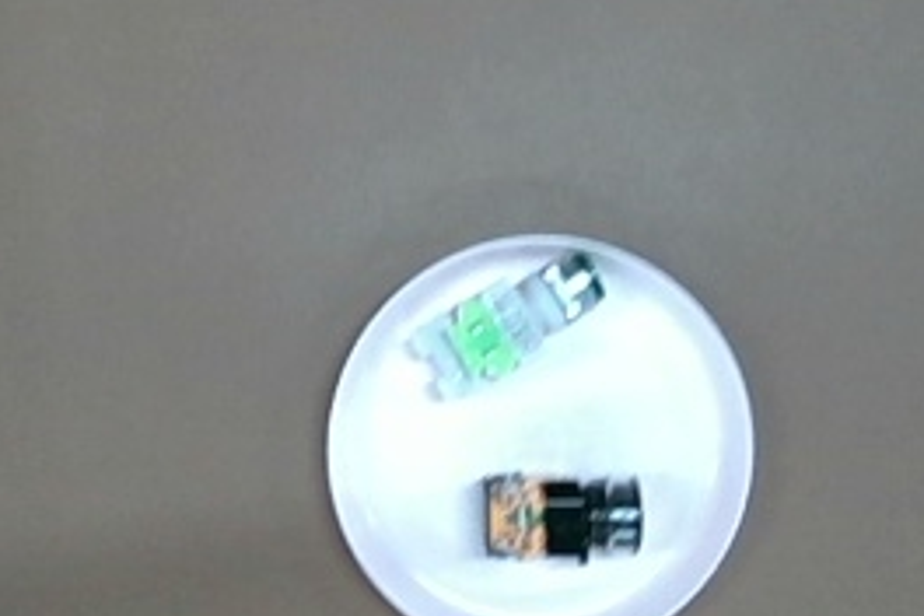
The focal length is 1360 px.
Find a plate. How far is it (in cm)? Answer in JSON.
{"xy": [631, 393], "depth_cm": 60.2}
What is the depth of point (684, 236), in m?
0.604
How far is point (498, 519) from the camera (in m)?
0.589
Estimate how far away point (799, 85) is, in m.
0.602
